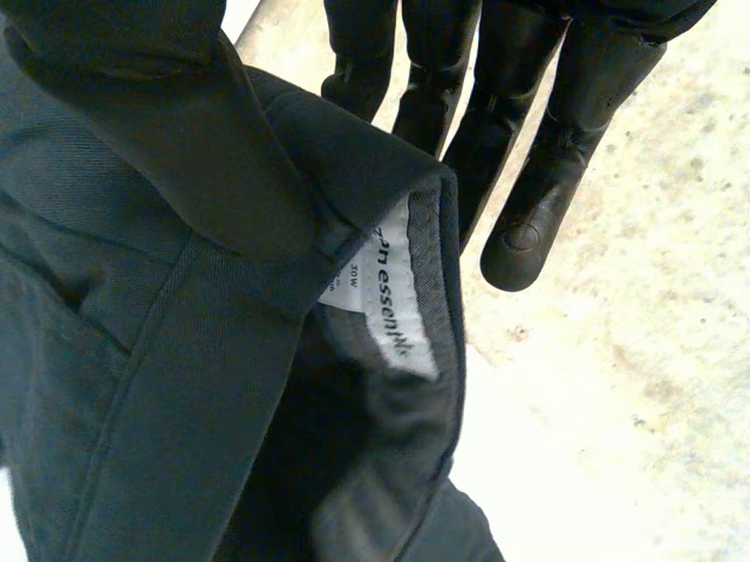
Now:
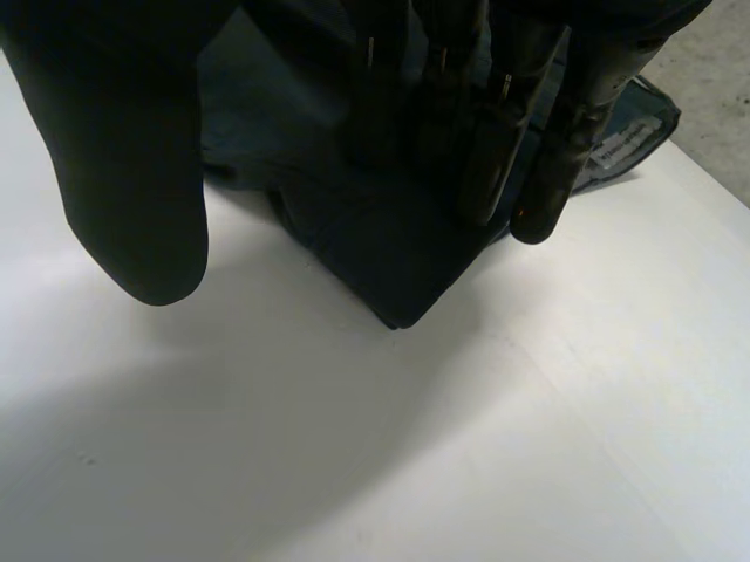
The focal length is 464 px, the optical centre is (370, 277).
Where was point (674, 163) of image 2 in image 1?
[478, 377]
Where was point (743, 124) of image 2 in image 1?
[521, 347]
